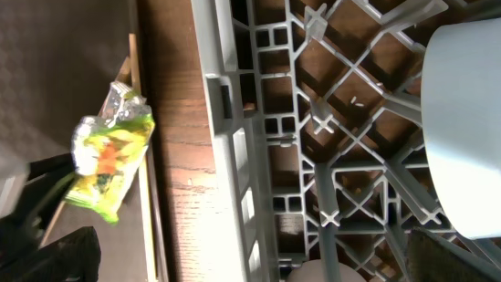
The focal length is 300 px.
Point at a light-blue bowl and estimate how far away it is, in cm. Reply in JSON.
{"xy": [495, 118], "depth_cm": 11.9}
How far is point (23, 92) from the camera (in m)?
0.281
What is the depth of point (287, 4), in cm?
21.4
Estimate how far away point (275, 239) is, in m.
0.255
